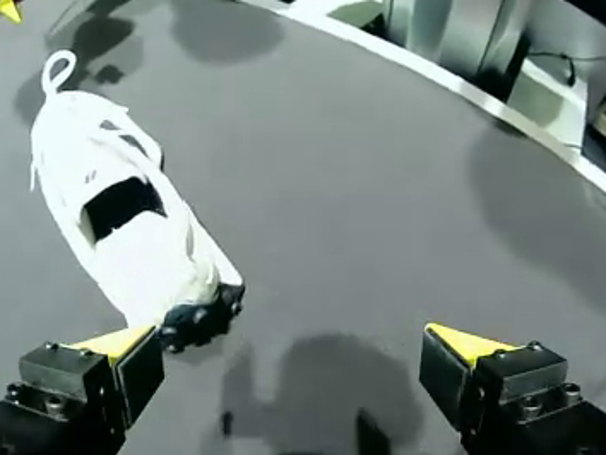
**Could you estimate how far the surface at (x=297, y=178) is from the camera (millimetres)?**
316

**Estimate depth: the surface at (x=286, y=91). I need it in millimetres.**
369

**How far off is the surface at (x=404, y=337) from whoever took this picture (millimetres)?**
251

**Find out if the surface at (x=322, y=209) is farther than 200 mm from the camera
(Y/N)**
Y.

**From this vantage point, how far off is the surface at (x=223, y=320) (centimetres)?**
25.3

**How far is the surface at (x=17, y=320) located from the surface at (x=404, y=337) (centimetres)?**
33.4

